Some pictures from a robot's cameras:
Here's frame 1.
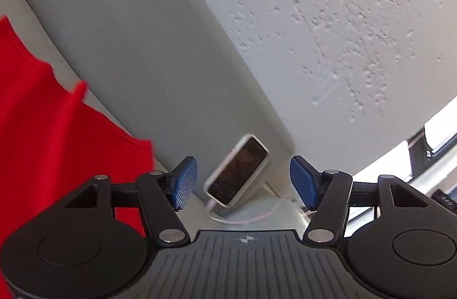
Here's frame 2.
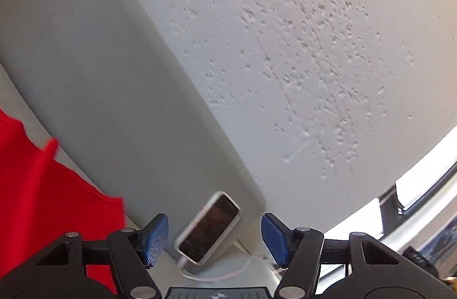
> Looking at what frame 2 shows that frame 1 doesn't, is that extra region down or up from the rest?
up
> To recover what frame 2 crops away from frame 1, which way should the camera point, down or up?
down
